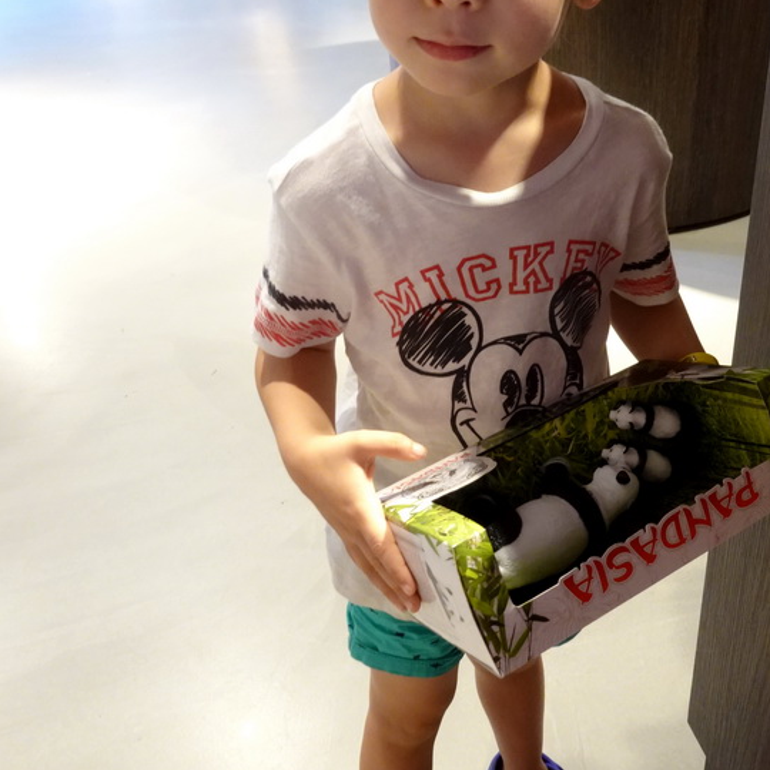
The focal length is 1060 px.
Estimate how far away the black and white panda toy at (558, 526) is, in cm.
54.5
